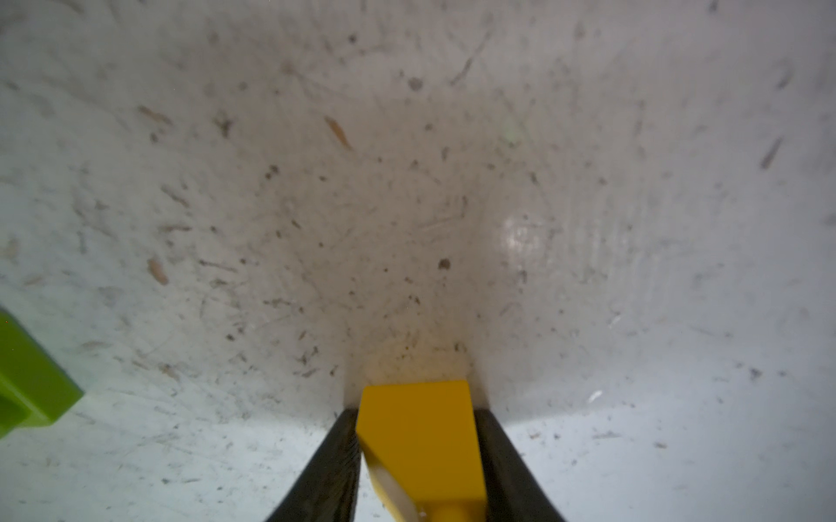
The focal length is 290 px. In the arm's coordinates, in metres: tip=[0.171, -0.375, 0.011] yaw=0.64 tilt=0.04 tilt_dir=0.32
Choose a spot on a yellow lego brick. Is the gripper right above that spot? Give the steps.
Yellow lego brick: pixel (420, 433)
Spot straight below the gripper: (416, 424)
Offset right in the picture ≈ 0.000 m
Offset up in the picture ≈ 0.019 m (measured parallel to the ground, though from here the point appears below the landing spot)
Picture right, in the arm's axes = (cos(yaw), sin(yaw)) = (cos(0.64), sin(0.64)) = (0.802, 0.597)
Picture up, in the arm's axes = (-sin(yaw), cos(yaw)) = (-0.597, 0.802)
Move = offset right × picture right + offset up × picture up = 0.000 × (0.802, 0.597) + 0.019 × (-0.597, 0.802) = (-0.011, 0.015) m
Target = tip + move = (0.171, -0.375) + (-0.011, 0.015) = (0.160, -0.360) m
Distance to move = √((-0.011)² + 0.015²) = 0.019 m
Lined up (within 0.02 m)? 0.019 < 0.02, so yes
